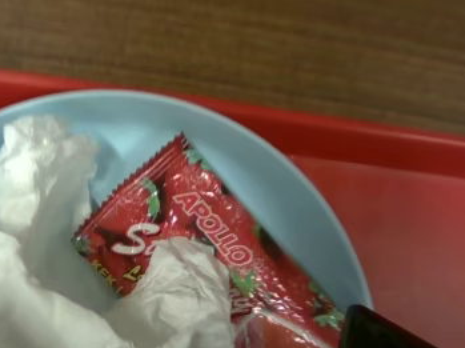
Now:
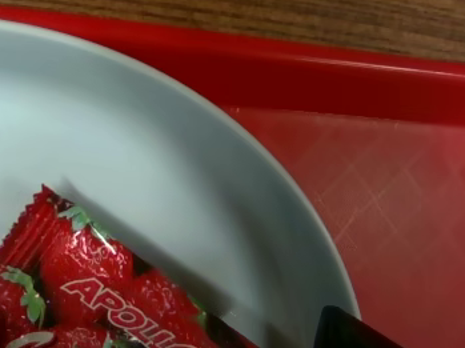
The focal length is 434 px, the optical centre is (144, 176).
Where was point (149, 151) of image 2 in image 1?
[236, 179]
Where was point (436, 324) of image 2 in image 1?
[448, 328]
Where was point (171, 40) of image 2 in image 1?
[252, 113]
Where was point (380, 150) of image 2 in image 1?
[391, 190]
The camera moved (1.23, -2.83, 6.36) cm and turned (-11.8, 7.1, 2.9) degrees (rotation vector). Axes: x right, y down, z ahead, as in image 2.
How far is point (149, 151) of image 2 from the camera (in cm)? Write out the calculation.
In image 1: (236, 179)
Lens distortion: small
With the camera's turn undone = (236, 179) rotated by (11.8, -7.1, -2.9) degrees = (180, 86)
Disparity in y = 86 - 151 = -65 px
Pixels from centre = 86 - 176 = -90 px
Depth = (focal length * move down - pixels from centre * move ahead) / disparity = (434 * (-2.83) - (-90) * 6.36) / (-65) = (-1228.22 - (-572.4)) / (-65) = -655.82 / (-65) = 10.1 cm
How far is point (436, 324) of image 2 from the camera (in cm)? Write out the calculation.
In image 1: (448, 328)
Lens distortion: small
With the camera's turn undone = (448, 328) rotated by (11.8, -7.1, -2.9) degrees = (367, 214)
Disparity in y = 214 - 324 = -110 px
Pixels from centre = 214 - 176 = 38 px
Depth = (focal length * move down - pixels from centre * move ahead) / disparity = (434 * (-2.83) - 38 * 6.36) / (-110) = (-1228.22 - 241.68) / (-110) = -1469.9 / (-110) = 13.4 cm
